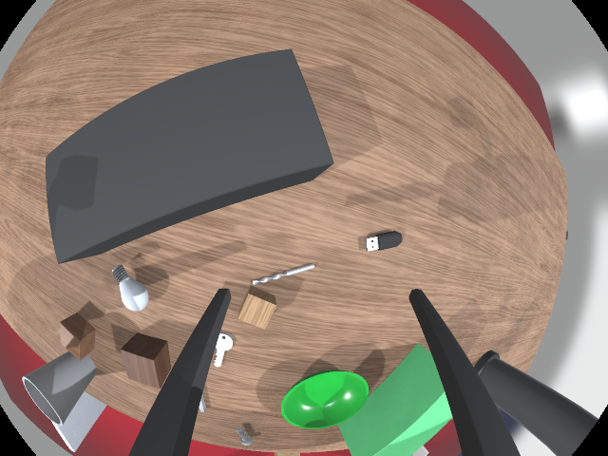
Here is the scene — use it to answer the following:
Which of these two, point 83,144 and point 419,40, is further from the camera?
point 419,40

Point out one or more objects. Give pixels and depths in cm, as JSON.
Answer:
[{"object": "bowl", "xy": [324, 399], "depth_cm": 19.6}, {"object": "block", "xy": [257, 307], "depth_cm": 16.1}, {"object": "key", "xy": [222, 347], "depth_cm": 17.5}, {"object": "bulb", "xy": [130, 290], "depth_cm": 13.9}, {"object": "plug", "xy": [383, 240], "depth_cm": 19.4}, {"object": "box", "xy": [183, 153], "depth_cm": 11.1}]

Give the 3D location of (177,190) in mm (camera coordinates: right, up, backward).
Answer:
(-74, 22, -111)

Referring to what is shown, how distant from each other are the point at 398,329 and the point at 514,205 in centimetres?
31.1

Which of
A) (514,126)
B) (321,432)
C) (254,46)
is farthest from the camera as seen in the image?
(514,126)

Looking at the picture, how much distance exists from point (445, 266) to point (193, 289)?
27.4 centimetres

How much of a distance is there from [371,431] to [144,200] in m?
0.305

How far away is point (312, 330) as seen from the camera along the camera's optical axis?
19.4 centimetres

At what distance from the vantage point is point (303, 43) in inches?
7.19

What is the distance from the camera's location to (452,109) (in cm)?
22.3

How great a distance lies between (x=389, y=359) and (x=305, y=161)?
0.237 metres

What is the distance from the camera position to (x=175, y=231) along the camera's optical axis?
0.168m

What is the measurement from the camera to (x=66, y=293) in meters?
0.139

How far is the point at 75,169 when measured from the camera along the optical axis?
0.304 feet

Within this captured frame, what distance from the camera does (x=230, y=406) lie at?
0.180 meters

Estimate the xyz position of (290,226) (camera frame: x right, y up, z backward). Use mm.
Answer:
(-12, 1, -187)

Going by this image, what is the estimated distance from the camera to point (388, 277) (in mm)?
207

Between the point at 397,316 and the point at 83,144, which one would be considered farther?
the point at 397,316
